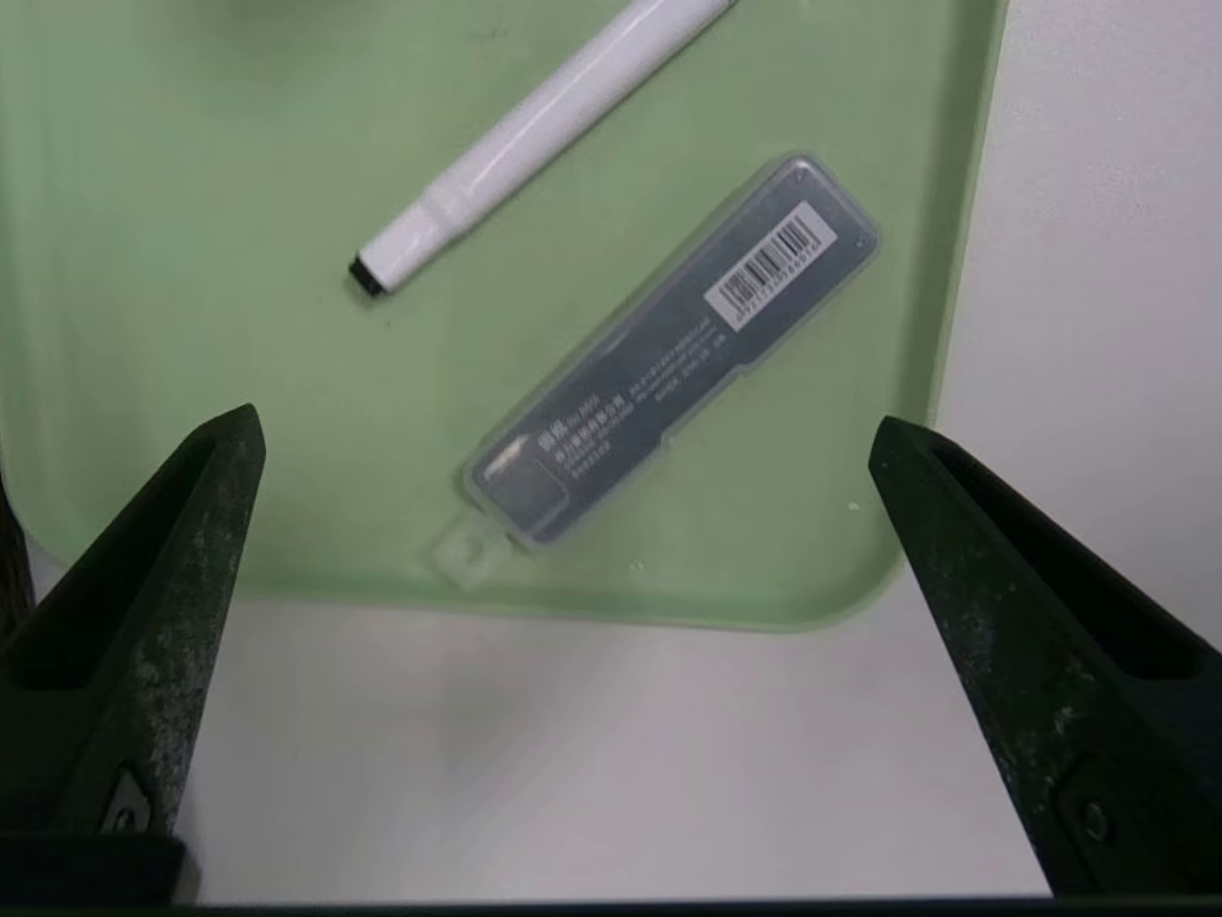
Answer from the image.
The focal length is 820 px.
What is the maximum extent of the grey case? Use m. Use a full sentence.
In the real world, the longest dimension of the grey case is about 0.127m.

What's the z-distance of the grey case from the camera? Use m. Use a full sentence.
The depth of the grey case is 0.218m.

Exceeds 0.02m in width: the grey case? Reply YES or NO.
YES

